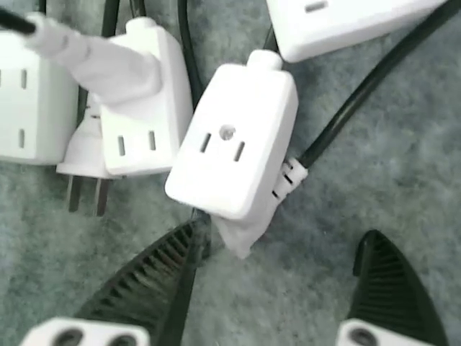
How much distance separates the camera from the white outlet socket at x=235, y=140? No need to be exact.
10 cm
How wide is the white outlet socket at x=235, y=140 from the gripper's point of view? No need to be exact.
3 cm
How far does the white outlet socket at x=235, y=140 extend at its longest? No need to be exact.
6 cm
